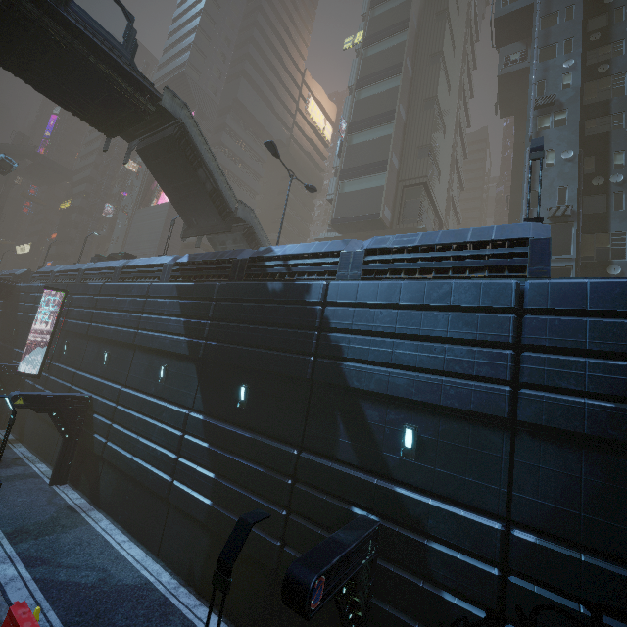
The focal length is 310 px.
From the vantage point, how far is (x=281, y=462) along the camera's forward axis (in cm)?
1070

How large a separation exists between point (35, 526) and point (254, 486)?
10746 millimetres

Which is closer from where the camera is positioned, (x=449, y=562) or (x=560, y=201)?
(x=449, y=562)

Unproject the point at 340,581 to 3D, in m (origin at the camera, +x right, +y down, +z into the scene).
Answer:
(0.58, 5.72, 6.70)

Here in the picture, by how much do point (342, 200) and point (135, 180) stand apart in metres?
39.9

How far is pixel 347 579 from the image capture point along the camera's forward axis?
22.8 ft

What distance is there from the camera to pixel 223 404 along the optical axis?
13070 millimetres

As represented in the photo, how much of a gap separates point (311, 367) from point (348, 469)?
342cm

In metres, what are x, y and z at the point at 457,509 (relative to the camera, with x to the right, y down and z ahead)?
(3.58, 4.90, 7.82)

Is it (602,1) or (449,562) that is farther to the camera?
(602,1)

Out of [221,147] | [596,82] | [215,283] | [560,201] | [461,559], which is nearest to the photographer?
[461,559]

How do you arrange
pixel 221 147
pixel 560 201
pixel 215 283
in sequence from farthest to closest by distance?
pixel 221 147, pixel 560 201, pixel 215 283

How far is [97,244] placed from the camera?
186 feet

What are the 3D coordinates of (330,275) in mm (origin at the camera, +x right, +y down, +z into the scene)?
(674, -1482, 12320)

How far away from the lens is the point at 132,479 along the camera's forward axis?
49.2ft

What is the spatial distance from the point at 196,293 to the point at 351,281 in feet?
27.7

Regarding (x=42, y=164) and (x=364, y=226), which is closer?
(x=364, y=226)

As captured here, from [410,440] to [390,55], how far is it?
42.7 metres

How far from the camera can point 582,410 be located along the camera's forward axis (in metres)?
6.99

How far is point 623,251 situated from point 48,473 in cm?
3750

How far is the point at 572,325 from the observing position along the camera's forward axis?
745 centimetres

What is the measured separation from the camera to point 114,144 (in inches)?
2281

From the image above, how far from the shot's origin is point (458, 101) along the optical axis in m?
43.8
